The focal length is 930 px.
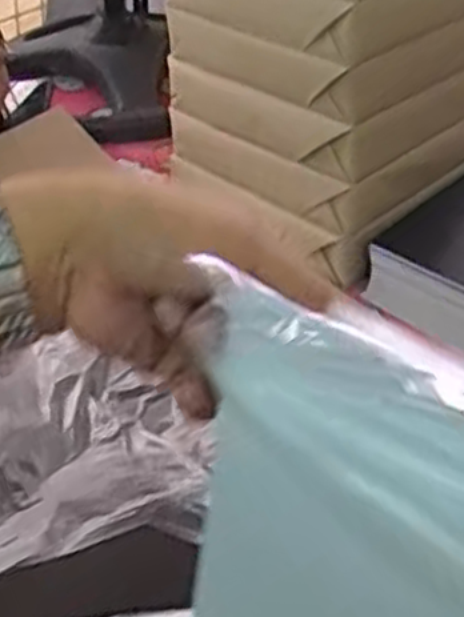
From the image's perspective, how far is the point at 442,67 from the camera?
0.926 meters

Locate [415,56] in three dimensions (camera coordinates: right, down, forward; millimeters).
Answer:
(176, -242, 888)

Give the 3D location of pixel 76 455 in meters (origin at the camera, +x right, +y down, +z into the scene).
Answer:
(-0.117, 0.109, 0.707)

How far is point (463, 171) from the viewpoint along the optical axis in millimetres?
1036

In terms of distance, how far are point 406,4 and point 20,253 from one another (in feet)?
2.002

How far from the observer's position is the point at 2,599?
0.590 metres

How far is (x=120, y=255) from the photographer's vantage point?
0.330 m

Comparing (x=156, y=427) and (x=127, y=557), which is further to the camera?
(x=156, y=427)

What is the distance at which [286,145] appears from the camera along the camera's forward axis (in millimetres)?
922

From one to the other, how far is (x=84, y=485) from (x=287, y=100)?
1.416ft

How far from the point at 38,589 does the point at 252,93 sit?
53.9 centimetres

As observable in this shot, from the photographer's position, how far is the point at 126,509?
62.7 cm

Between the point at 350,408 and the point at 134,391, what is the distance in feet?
1.608

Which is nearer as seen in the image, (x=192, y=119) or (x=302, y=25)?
(x=302, y=25)

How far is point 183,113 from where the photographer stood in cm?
101.7

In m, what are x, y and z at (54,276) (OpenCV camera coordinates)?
(-0.065, -0.012, 0.340)

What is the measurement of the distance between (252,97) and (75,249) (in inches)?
24.96

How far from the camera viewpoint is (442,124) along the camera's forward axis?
975mm

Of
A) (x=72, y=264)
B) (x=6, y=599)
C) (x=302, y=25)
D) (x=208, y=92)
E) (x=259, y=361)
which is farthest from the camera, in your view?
(x=208, y=92)

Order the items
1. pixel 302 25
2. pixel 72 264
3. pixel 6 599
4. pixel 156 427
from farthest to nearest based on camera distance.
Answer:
pixel 302 25 > pixel 156 427 > pixel 6 599 > pixel 72 264

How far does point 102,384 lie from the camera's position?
77.2 centimetres

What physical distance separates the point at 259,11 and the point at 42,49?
22.43 inches

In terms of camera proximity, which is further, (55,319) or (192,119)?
(192,119)
